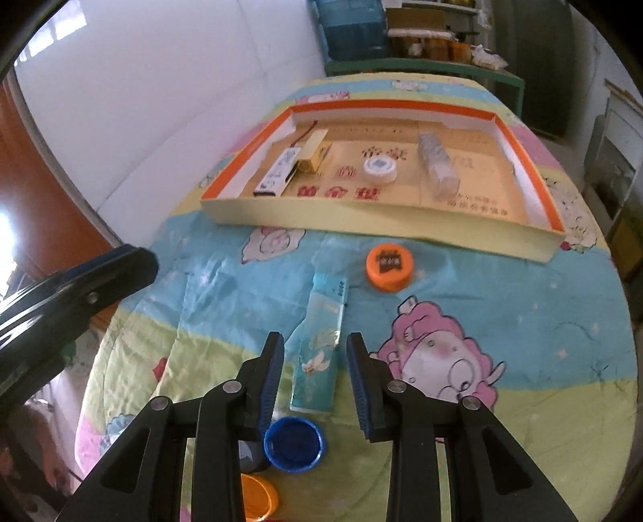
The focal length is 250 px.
Assuming the axes x right, y down, z forward, what is the location of the orange disc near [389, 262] in millimetres relative to the camera? Answer: (44, -8, 147)
